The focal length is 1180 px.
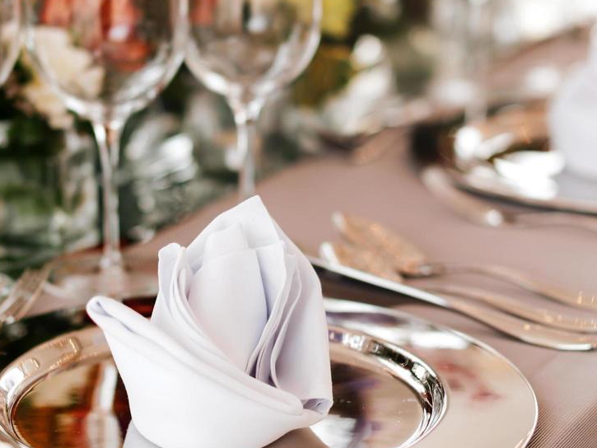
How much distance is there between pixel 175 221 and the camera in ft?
3.61

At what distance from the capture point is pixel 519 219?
1.07 meters

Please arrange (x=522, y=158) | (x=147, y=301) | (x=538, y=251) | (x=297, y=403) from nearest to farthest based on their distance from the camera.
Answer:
(x=297, y=403) → (x=147, y=301) → (x=538, y=251) → (x=522, y=158)

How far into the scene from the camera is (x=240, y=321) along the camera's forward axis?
0.68 m

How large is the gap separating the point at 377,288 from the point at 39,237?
328 mm

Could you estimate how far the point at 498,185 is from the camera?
111 centimetres

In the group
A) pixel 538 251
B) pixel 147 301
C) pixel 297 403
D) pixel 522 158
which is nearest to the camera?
pixel 297 403

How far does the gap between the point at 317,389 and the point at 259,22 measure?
0.39 metres

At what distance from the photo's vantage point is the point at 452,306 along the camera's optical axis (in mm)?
837

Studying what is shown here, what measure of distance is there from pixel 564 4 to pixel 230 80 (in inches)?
49.7

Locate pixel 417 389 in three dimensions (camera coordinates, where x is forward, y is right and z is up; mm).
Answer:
(714, 73, -100)

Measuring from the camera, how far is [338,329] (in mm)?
796

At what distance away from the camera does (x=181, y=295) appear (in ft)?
2.17

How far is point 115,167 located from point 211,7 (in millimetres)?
179

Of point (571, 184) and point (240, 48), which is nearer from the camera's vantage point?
point (240, 48)

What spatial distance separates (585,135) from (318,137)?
311mm

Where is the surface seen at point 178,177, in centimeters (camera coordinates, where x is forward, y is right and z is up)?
(124, -13, 5)

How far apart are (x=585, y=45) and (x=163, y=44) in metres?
1.10

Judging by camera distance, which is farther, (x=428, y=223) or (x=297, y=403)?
(x=428, y=223)

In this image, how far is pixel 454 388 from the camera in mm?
696

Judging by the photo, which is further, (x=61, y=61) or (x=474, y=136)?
(x=474, y=136)

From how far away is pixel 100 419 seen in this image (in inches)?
26.7

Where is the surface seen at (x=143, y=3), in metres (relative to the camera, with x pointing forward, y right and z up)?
(0.87, -0.11, 0.16)
